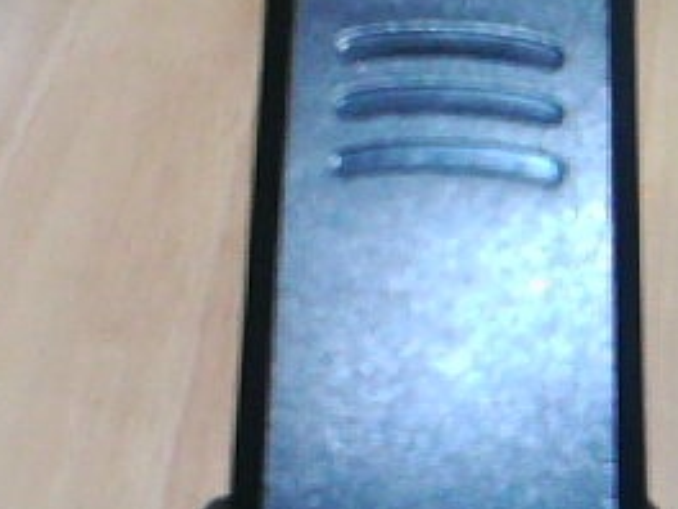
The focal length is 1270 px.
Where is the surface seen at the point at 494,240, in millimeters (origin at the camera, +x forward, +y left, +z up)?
(94, -12, 1)

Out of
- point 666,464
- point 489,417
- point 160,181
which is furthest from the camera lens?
point 160,181

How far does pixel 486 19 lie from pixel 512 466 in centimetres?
3.7

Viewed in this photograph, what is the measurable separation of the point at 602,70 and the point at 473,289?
2.1 cm

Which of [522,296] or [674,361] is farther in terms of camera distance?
[674,361]

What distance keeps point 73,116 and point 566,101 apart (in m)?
0.264

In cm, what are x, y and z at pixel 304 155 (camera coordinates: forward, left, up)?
(9.8, 0.3, 0.8)

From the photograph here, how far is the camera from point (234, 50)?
35.9 centimetres

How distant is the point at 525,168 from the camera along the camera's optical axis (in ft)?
0.316

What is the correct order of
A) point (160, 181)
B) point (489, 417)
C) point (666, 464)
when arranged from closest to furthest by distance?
point (489, 417)
point (666, 464)
point (160, 181)

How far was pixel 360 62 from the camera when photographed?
0.330 ft

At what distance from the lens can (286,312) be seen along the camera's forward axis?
93 mm

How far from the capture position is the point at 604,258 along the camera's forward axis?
0.305 ft

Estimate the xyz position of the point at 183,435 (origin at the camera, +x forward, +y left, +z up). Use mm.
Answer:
(282, 34, -40)

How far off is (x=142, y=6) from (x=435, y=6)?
0.929 ft

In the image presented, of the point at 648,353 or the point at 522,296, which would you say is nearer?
the point at 522,296

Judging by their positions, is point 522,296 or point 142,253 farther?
point 142,253

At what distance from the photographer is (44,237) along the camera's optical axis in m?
0.321

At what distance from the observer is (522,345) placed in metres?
0.091

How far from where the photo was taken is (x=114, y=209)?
32.4cm

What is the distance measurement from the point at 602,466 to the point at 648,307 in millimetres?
212

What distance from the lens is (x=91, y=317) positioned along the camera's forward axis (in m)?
0.304
